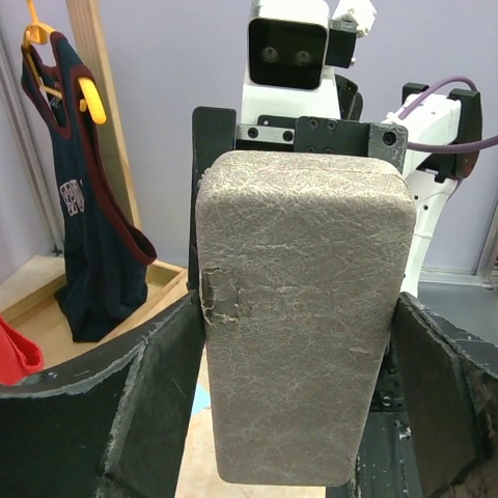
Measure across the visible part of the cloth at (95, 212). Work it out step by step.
Real size ≈ 44.3 cm
Opposite edges: (68, 40), (114, 327)
Size in pixels = sqrt((114 - 68)^2 + (327 - 40)^2) = 291 px
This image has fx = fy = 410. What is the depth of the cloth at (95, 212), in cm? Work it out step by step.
Distance = focal length * real size / size in pixels = 410 * 44.3 / 291 = 62.4 cm
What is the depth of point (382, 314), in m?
0.14
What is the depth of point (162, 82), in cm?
78.2
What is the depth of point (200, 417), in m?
0.59
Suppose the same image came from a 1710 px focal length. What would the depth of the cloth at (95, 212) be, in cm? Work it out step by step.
Distance = focal length * real size / size in pixels = 1710 * 44.3 / 291 = 260.3 cm
